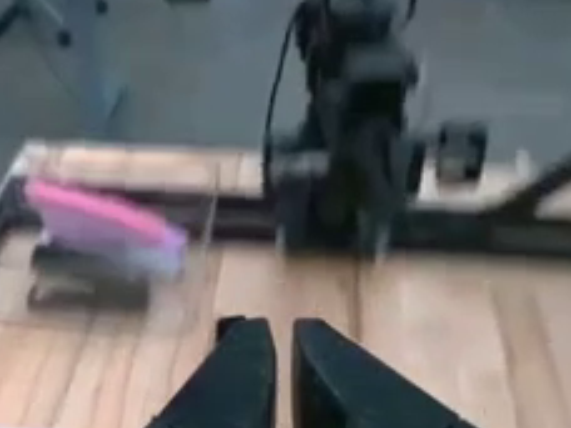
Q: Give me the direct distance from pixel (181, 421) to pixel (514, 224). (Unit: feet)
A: 2.9 ft
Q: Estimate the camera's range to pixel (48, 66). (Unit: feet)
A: 10.5 ft
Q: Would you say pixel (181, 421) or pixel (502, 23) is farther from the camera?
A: pixel (502, 23)
